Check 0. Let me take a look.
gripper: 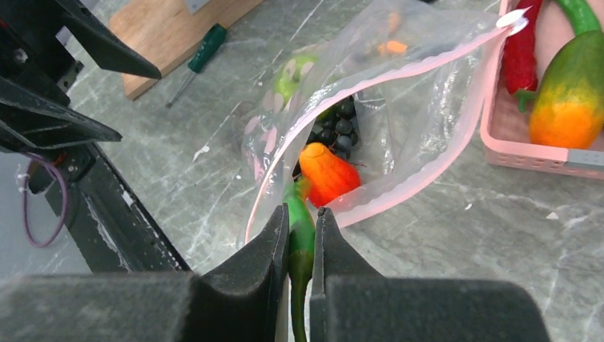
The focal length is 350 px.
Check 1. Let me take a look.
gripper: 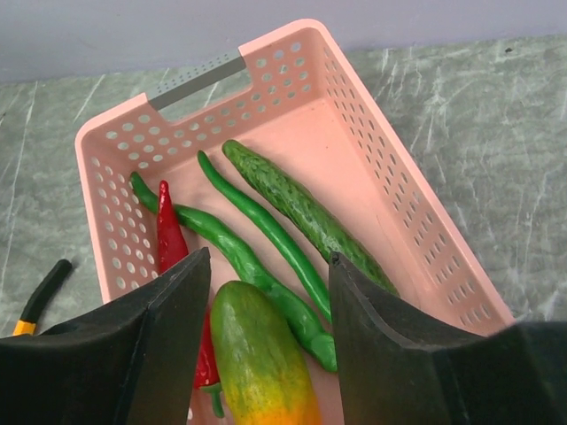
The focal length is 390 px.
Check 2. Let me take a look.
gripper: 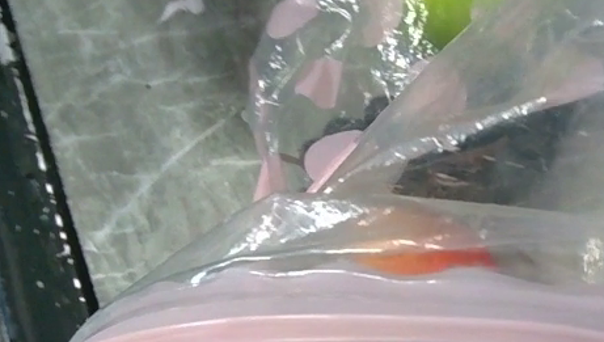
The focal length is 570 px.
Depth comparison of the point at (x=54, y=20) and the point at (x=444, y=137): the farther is the point at (x=54, y=20).
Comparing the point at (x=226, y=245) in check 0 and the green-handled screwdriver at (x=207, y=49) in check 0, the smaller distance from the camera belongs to the point at (x=226, y=245) in check 0.
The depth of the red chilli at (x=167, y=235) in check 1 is 12.2 in.
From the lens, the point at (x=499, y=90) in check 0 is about 14.4 in away.
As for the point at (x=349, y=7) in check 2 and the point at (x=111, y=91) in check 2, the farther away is the point at (x=111, y=91) in check 2.
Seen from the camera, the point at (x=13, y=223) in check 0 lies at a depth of 25.8 in.
